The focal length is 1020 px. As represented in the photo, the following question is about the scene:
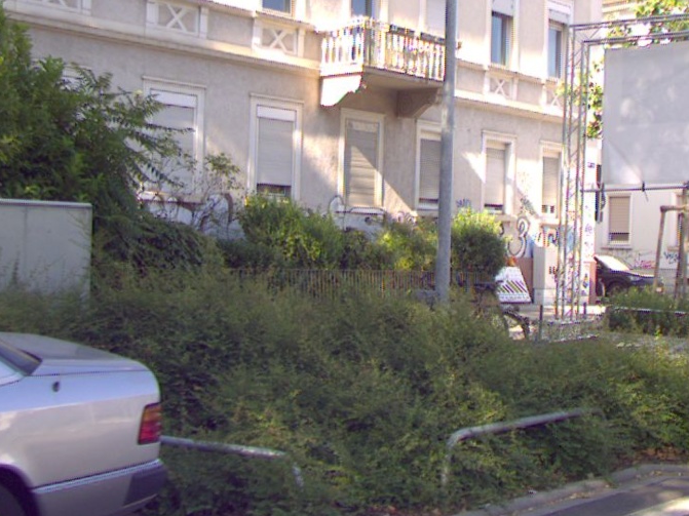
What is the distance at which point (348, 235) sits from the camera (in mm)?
19830

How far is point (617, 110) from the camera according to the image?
11630 mm

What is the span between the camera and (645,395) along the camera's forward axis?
8419mm

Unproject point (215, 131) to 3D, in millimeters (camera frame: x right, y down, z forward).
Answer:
(-2531, -2364, 19747)

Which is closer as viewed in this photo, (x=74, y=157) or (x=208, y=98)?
(x=74, y=157)

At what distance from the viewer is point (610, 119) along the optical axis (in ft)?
38.3

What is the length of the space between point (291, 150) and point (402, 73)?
2.84m

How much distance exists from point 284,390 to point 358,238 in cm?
1312

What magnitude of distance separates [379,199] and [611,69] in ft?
38.3

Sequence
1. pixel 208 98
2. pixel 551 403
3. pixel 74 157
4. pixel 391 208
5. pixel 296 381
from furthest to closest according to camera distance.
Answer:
pixel 391 208 → pixel 208 98 → pixel 74 157 → pixel 551 403 → pixel 296 381

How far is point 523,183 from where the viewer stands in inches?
1065

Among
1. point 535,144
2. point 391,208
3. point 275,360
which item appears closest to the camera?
point 275,360

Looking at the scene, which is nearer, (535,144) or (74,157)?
(74,157)

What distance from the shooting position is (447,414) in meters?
7.17

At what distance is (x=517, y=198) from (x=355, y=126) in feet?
20.5

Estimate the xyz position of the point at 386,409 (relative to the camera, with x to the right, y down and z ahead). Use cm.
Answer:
(28, 100, 697)

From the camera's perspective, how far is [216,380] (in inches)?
300

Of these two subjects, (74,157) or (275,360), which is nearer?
(275,360)

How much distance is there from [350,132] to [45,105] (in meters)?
10.6

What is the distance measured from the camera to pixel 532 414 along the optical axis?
725 cm

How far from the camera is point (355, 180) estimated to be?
22569 mm

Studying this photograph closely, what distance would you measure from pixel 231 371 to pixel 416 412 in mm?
1597

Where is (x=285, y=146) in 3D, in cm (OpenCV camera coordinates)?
(-122, -222, 2105)
